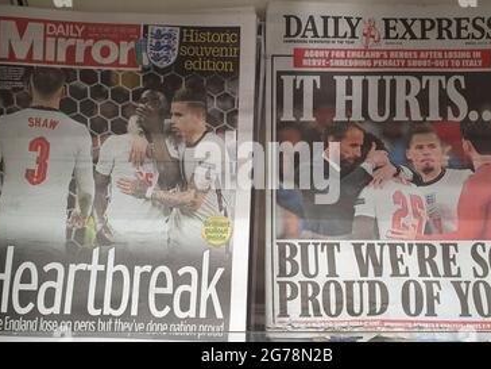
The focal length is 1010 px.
sensor-to-newsprint page seen at (115, 175) distance ... 111.9 centimeters.
the surface at (381, 196) depth value ... 112.3 centimeters.
the surface at (453, 179) depth estimate ... 112.3 centimeters.
the surface at (220, 234) depth ... 111.0 centimeters.
the surface at (327, 77) depth ... 113.2 centimeters.
d(the surface at (327, 77), the newsprint page seen at (115, 175)) ... 25.9 centimeters.
